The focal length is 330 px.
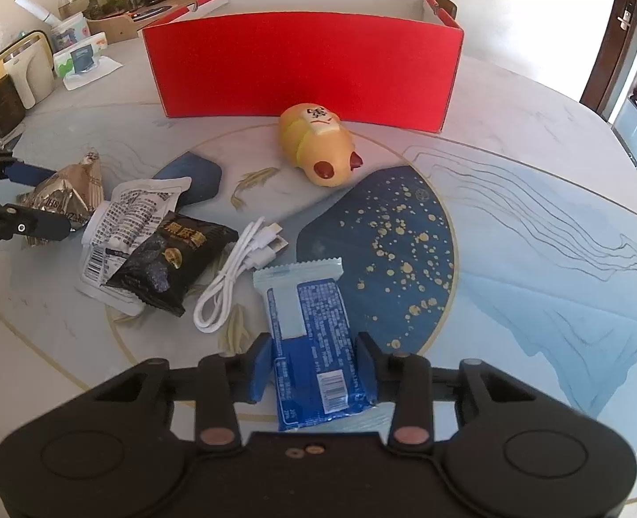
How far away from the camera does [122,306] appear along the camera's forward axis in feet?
0.57

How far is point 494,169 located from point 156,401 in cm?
29.3

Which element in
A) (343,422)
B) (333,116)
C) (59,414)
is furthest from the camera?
(333,116)

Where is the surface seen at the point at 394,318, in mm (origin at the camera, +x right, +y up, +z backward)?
(42, -33, -178)

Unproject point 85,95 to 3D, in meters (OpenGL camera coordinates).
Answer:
(-0.370, 0.262, -0.377)

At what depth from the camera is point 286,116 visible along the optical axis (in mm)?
224

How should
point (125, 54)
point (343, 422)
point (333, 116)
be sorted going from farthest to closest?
point (125, 54)
point (333, 116)
point (343, 422)

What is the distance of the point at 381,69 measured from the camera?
23.3 centimetres

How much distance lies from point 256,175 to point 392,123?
5.29 inches

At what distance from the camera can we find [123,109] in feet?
1.08

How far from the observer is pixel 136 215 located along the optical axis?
20.1 centimetres

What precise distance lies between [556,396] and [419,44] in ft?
0.86

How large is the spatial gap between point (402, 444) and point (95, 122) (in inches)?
17.67

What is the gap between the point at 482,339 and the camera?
0.17m

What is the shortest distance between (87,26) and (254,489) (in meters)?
0.93

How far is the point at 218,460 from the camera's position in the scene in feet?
0.16

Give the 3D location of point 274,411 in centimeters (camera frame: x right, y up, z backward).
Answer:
(-2.1, -7.2, -14.3)

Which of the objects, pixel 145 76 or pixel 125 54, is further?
pixel 125 54

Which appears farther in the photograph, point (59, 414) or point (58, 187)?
point (58, 187)

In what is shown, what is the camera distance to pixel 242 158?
0.26m

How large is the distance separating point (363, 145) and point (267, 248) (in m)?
0.14

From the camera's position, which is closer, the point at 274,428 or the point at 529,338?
the point at 274,428

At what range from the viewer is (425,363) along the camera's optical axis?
0.09m
